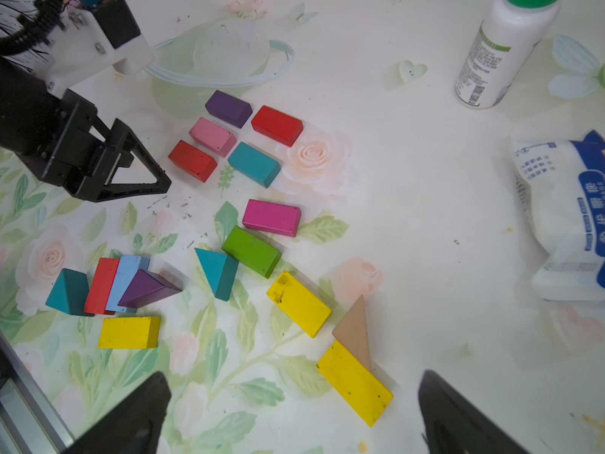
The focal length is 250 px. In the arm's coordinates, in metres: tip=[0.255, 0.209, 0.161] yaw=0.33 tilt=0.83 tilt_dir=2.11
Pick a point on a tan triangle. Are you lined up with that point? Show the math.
Tan triangle: at (350, 331)
Spot straight below the gripper: (327, 354)
Error right in the picture ≈ 0.021 m
Error up in the picture ≈ 0.017 m
Picture right, in the arm's axes = (cos(yaw), sin(yaw)) = (cos(0.33), sin(0.33)) = (0.946, 0.324)
Picture up, in the arm's axes = (-sin(yaw), cos(yaw)) = (-0.324, 0.946)
Move = error right × picture right + error up × picture up = 0.021 × (0.946, 0.324) + 0.017 × (-0.324, 0.946) = (0.014, 0.023) m
Goal = tip + move = (0.255, 0.209) + (0.014, 0.023) = (0.269, 0.232) m
Length of the move = √(0.014² + 0.023²) = 0.027 m
Lined up (within 0.02 m)? 0.027 ≥ 0.02, so no
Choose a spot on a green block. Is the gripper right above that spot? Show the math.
Green block: at (259, 256)
Spot straight below the gripper: (327, 354)
Error right in the picture ≈ -0.067 m
Error up in the picture ≈ 0.085 m
Picture right, in the arm's axes = (cos(yaw), sin(yaw)) = (cos(0.33), sin(0.33)) = (0.946, 0.324)
Picture up, in the arm's axes = (-sin(yaw), cos(yaw)) = (-0.324, 0.946)
Move = error right × picture right + error up × picture up = -0.067 × (0.946, 0.324) + 0.085 × (-0.324, 0.946) = (-0.091, 0.059) m
Goal = tip + move = (0.255, 0.209) + (-0.091, 0.059) = (0.164, 0.268) m
Length of the move = √((-0.091)² + 0.059²) = 0.108 m
Lined up (within 0.02 m)? 0.108 ≥ 0.02, so no
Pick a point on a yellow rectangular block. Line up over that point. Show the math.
Yellow rectangular block: at (126, 331)
Spot straight below the gripper: (327, 354)
Error right in the picture ≈ -0.209 m
Error up in the picture ≈ 0.016 m
Picture right, in the arm's axes = (cos(yaw), sin(yaw)) = (cos(0.33), sin(0.33)) = (0.946, 0.324)
Picture up, in the arm's axes = (-sin(yaw), cos(yaw)) = (-0.324, 0.946)
Move = error right × picture right + error up × picture up = -0.209 × (0.946, 0.324) + 0.016 × (-0.324, 0.946) = (-0.203, -0.053) m
Goal = tip + move = (0.255, 0.209) + (-0.203, -0.053) = (0.052, 0.156) m
Length of the move = √((-0.203)² + (-0.053)²) = 0.210 m
Lined up already (within 0.02 m)? 0.210 ≥ 0.02, so no
